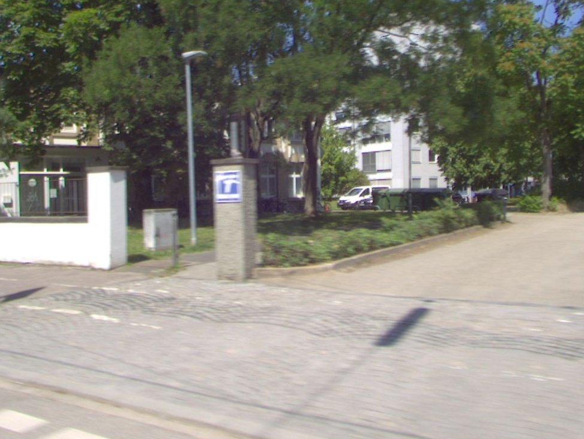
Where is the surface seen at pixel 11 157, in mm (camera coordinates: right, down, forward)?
(-11153, -2340, 22631)

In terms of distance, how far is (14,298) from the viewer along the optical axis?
8635 millimetres

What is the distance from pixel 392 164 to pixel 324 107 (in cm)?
5173

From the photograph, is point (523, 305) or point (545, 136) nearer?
point (523, 305)

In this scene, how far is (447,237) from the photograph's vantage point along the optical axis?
57.0 feet

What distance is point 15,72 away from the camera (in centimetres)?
2198

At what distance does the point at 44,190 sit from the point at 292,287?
24.7 metres

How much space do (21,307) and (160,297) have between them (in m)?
1.92

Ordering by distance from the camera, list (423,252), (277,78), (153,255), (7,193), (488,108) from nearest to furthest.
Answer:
1. (153,255)
2. (423,252)
3. (277,78)
4. (488,108)
5. (7,193)

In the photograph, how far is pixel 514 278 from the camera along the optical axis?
1015 centimetres

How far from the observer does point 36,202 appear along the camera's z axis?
29963mm

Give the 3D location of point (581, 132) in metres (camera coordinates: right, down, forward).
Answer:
(14.83, -4.34, 31.36)

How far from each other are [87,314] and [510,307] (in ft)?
17.6

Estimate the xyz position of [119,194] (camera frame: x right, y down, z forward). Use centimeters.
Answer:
(-338, -47, 1127)

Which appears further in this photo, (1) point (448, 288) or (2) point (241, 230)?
(2) point (241, 230)

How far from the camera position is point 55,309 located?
783 cm

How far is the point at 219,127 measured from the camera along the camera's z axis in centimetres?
1809

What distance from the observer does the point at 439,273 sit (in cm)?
1059

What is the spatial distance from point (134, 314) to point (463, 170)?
44248 mm

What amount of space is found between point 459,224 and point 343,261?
9.42m

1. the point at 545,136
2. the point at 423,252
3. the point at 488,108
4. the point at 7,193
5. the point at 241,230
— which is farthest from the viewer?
the point at 545,136

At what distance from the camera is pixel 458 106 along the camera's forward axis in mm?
19874

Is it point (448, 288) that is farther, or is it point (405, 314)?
point (448, 288)
